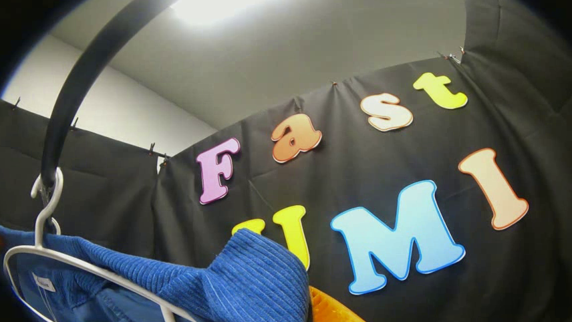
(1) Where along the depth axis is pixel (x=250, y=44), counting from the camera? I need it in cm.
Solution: 203.8 cm
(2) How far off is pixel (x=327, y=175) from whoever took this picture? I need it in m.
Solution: 0.809 m
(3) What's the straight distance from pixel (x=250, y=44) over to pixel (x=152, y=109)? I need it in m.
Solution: 1.364 m
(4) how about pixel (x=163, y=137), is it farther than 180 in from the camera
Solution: No
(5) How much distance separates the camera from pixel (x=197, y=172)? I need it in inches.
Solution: 44.6 in
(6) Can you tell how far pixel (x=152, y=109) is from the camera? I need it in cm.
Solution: 208.6 cm
